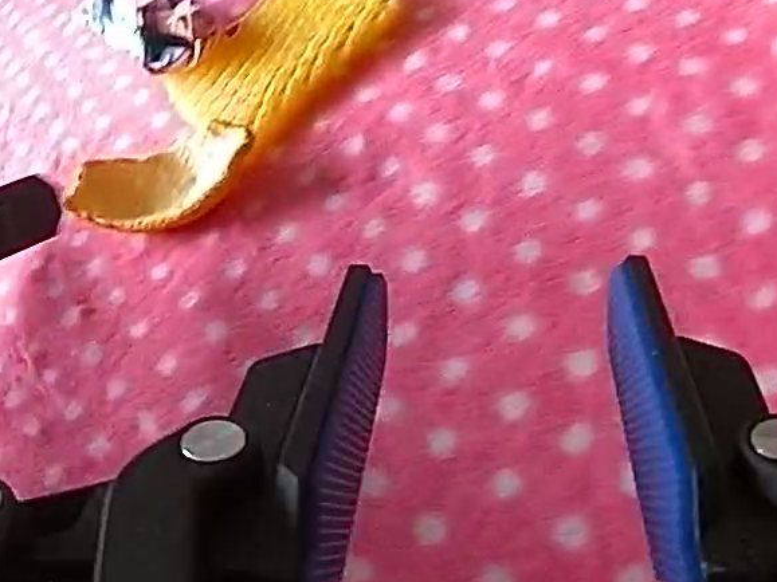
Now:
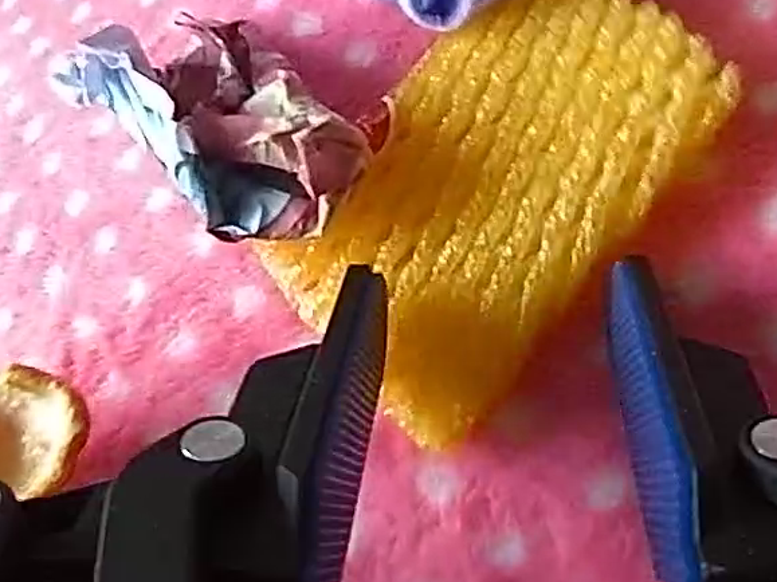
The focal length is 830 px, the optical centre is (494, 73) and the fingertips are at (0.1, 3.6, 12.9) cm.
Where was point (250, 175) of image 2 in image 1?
[167, 39]
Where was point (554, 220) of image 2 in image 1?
[302, 59]
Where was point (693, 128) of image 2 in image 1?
[373, 22]
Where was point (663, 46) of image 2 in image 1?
out of view
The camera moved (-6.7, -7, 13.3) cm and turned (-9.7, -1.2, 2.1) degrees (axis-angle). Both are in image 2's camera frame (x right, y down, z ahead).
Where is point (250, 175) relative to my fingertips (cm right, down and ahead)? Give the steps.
In image 1: (167, 39)
Lens distortion: significant, but it mostly cancels in the depth
With the camera's turn undone = (167, 39) rotated by (9.7, 1.2, -2.1) degrees = (177, -91)
Shift in y = -91 - 175 = -266 px
Pixels from centre = -91 - 73 = -164 px
Depth = (focal length * move down - pixels from centre * move ahead) / shift = (830 * (-7) - (-164) * 13.3) / (-266) = (-5810 - (-2181.2)) / (-266) = -3628.8 / (-266) = 13.6 cm
Right of the camera ≈ -4.2 cm
Down from the camera ≈ 1.7 cm
Offset = (right, down, depth) - fingertips = (-4.2, 1.7, 13.6) - (0.1, 3.6, 12.9) = (-4.3, -1.9, 0.7) cm
Is that point where the fingertips would close? maybe
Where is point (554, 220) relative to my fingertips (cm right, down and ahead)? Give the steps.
In image 1: (302, 59)
Lens distortion: small
With the camera's turn undone = (302, 59) rotated by (9.7, 1.2, -2.1) degrees = (314, -76)
Shift in y = -76 - 220 = -296 px
Pixels from centre = -76 - 73 = -149 px
Depth = (focal length * move down - pixels from centre * move ahead) / shift = (830 * (-7) - (-149) * 13.3) / (-296) = (-5810 - (-1981.7)) / (-296) = -3828.3 / (-296) = 12.9 cm
Right of the camera = (x - centre x) * depth / focal length = (554 - 494) * 12.9 / 830 = 0.9 cm
Down from the camera = (y - centre y) * depth / focal length = (220 - 73) * 12.9 / 830 = 2.3 cm
Offset = (right, down, depth) - fingertips = (0.9, 2.3, 12.9) - (0.1, 3.6, 12.9) = (0.8, -1.3, 0.0) cm
Is that point where the fingertips would close? maybe
